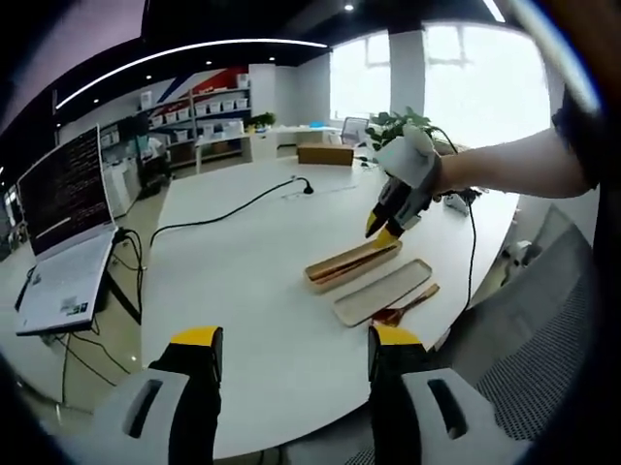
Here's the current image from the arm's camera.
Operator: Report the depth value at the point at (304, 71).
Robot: 4.08 m.
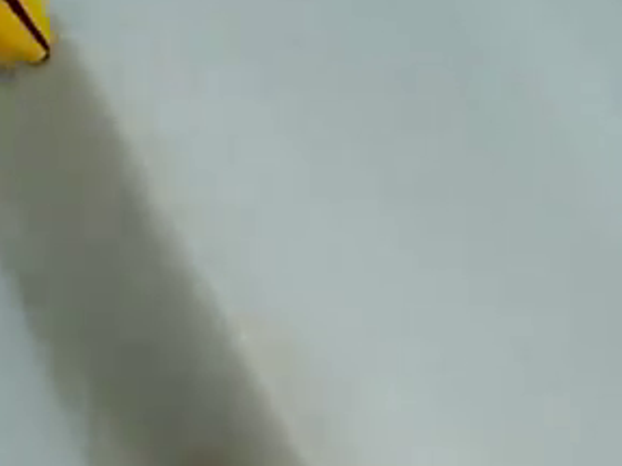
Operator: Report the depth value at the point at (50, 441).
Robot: 0.13 m.
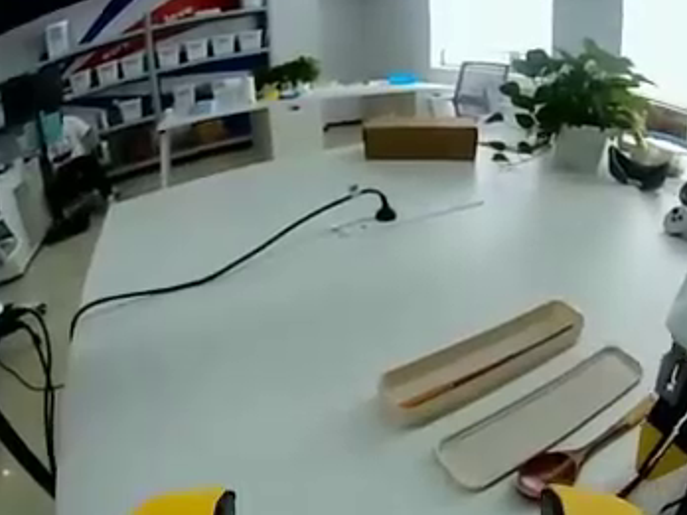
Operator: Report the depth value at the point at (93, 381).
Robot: 0.43 m.
